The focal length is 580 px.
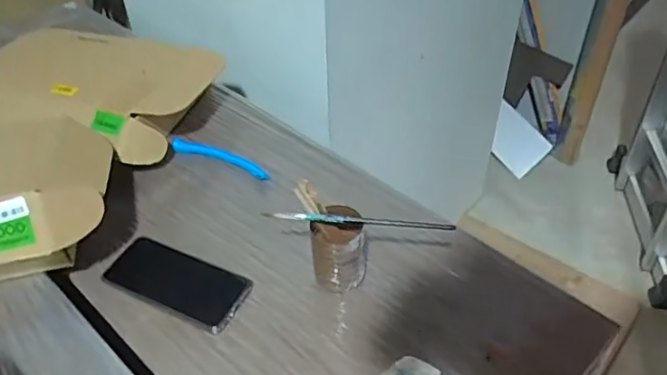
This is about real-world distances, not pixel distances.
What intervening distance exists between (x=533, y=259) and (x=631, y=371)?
14.92 inches

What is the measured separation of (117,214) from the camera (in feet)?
2.430

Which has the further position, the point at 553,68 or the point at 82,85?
the point at 553,68

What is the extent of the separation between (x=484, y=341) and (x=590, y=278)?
3.730 ft

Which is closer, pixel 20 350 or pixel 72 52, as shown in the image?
pixel 20 350

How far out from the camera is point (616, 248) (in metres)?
1.692

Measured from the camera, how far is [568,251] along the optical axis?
1.675 m

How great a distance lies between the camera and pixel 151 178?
32.13 inches

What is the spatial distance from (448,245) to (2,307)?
0.525 metres

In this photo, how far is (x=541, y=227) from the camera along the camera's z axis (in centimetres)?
173.7

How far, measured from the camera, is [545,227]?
1.740 metres

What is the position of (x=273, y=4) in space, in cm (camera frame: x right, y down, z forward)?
(-12.3, -37.6, 117.8)

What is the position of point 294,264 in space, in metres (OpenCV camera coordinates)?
(-0.049, 0.095, 0.708)

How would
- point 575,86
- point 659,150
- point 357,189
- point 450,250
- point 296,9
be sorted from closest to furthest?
point 450,250
point 357,189
point 296,9
point 659,150
point 575,86

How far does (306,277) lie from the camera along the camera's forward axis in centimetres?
69.3

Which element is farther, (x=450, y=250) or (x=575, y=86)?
(x=575, y=86)

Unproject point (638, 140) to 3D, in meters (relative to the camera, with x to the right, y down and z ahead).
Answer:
(0.901, -0.138, 1.699)

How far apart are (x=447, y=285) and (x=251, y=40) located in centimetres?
82.7

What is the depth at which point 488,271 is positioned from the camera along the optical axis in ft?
2.294

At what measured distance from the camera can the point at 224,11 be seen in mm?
1220

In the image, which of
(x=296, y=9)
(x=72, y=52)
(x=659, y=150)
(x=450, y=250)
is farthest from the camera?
(x=659, y=150)

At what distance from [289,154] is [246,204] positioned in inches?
4.19

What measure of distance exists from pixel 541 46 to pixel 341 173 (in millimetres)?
1247
